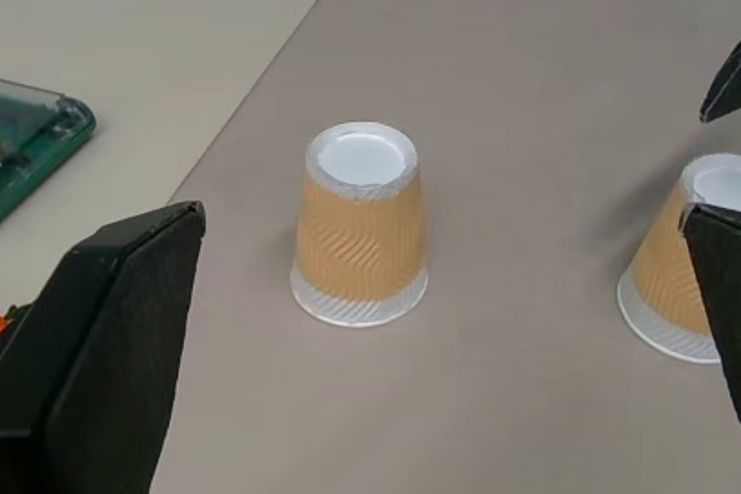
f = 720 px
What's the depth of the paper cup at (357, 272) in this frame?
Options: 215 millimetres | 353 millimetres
353 millimetres
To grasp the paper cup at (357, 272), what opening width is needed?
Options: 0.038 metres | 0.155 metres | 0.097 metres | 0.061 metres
0.061 metres
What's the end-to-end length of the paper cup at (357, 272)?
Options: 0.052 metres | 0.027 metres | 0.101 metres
0.101 metres
